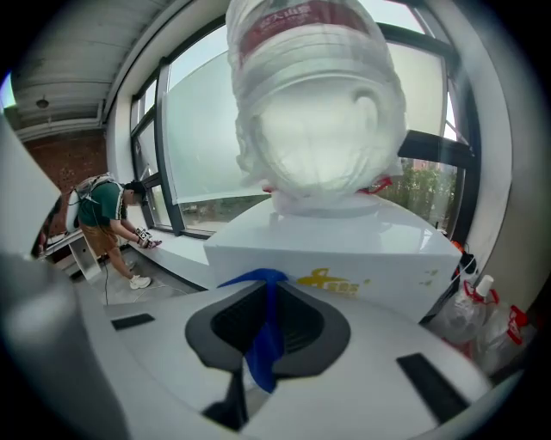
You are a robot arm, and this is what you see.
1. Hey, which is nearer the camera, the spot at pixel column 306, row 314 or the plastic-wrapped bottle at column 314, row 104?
the spot at pixel column 306, row 314
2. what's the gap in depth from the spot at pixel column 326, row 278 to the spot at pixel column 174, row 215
45 inches
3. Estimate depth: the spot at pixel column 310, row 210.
6 inches
